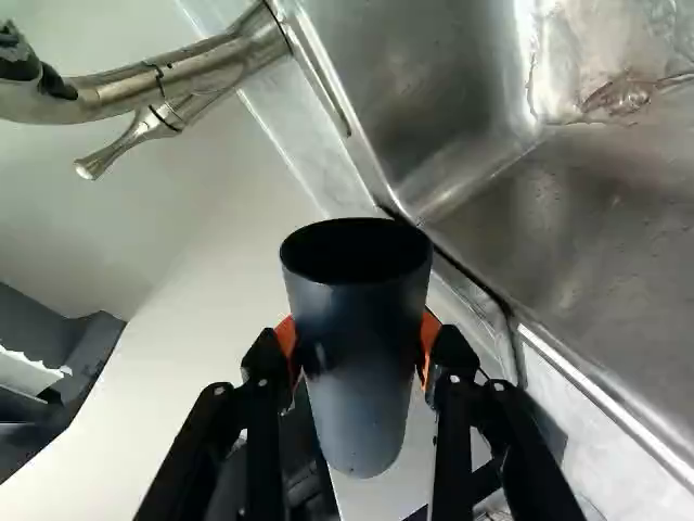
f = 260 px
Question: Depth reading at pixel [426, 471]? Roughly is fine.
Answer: Approximately 0.36 metres.

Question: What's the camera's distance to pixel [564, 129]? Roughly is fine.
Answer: Approximately 0.29 metres.

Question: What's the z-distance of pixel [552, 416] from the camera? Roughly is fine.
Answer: Approximately 0.33 metres.

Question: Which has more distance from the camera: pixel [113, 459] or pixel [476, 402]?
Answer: Pixel [113, 459].

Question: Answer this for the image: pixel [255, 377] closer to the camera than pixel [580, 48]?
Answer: Yes.

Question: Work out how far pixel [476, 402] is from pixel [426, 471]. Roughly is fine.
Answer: Approximately 0.33 metres.

